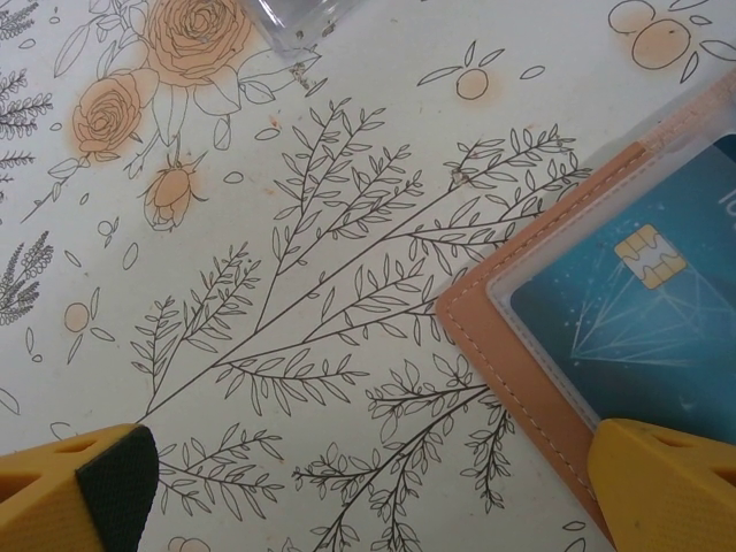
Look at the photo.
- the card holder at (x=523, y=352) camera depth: 4.0 inches
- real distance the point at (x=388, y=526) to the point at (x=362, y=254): 2.6 inches
